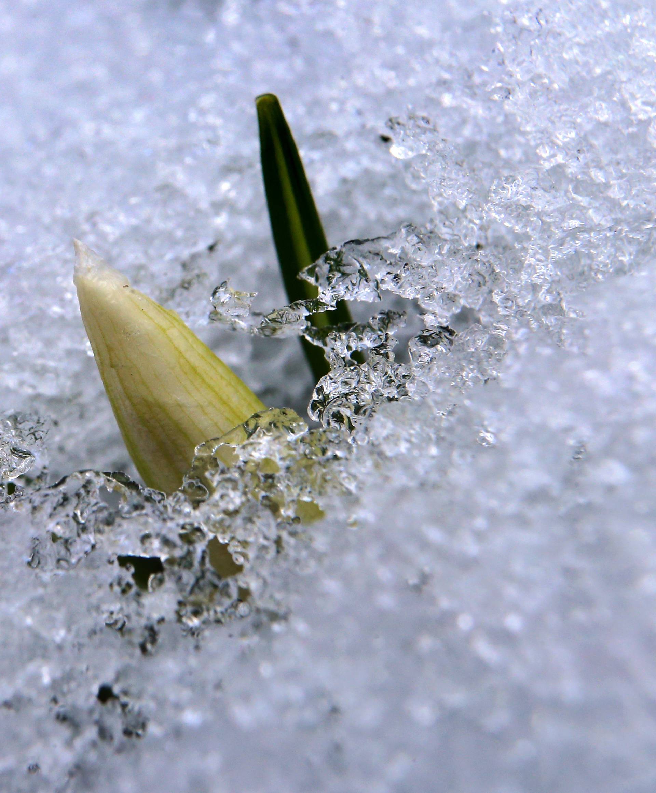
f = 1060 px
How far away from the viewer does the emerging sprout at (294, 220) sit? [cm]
10.1

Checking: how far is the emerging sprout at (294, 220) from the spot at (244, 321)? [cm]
1.1

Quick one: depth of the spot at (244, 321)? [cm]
10.1

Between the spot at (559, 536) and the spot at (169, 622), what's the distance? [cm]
3.1

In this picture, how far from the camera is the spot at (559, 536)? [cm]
7.7

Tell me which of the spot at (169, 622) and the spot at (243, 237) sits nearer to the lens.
spot at (169, 622)

